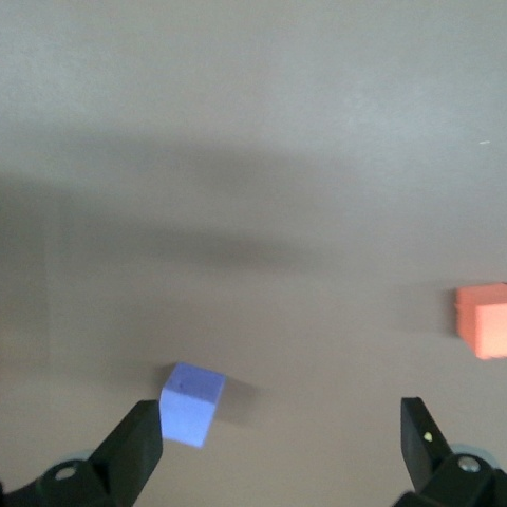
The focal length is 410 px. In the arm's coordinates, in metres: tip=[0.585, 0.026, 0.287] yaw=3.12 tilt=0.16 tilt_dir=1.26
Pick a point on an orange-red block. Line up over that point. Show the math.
Orange-red block: pixel (500, 322)
Spot straight below the gripper: (308, 238)
Offset right in the image ≈ 0.194 m
Offset up in the image ≈ -0.074 m
Image right, in the arm's axes = (cos(yaw), sin(yaw)) = (cos(3.12), sin(3.12)) = (-1.000, 0.022)
Image up, in the arm's axes = (-sin(yaw), cos(yaw)) = (-0.022, -1.000)
Move = offset right · image right + offset up · image up = 0.194 · (-1.000, 0.022) + (-0.074) · (-0.022, -1.000) = (-0.192, 0.078) m
Target = tip + move = (0.585, 0.026) + (-0.192, 0.078) = (0.393, 0.104) m
Length of the move = √((-0.192)² + 0.078²) = 0.207 m
Lined up before the move (within 0.02 m)? 0.207 ≥ 0.02, so no
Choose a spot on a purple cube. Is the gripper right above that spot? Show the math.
Purple cube: pixel (190, 402)
Spot straight below the gripper: (308, 238)
Offset right in the image ≈ -0.127 m
Offset up in the image ≈ -0.170 m
Image right, in the arm's axes = (cos(yaw), sin(yaw)) = (cos(3.12), sin(3.12)) = (-1.000, 0.022)
Image up, in the arm's axes = (-sin(yaw), cos(yaw)) = (-0.022, -1.000)
Move = offset right · image right + offset up · image up = -0.127 · (-1.000, 0.022) + (-0.170) · (-0.022, -1.000) = (0.131, 0.167) m
Target = tip + move = (0.585, 0.026) + (0.131, 0.167) = (0.716, 0.193) m
Length of the move = √(0.131² + 0.167²) = 0.212 m
Lined up (within 0.02 m)? 0.212 ≥ 0.02, so no
